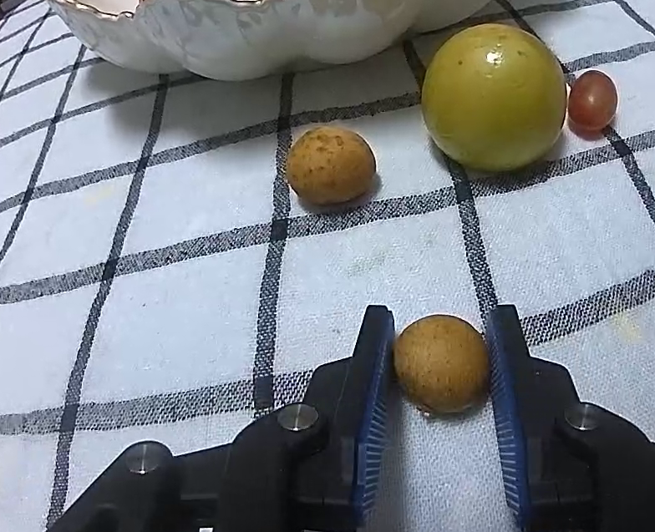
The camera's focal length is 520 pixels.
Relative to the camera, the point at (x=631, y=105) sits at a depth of 16.5cm.
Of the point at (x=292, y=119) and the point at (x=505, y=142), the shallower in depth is the point at (x=505, y=142).
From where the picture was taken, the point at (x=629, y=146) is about 15.3cm away.
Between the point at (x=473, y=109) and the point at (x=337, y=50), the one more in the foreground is the point at (x=473, y=109).
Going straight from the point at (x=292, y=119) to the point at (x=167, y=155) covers 5.4cm.
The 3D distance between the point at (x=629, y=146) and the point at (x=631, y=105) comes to 2.5cm.
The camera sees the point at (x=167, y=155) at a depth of 20.0cm.
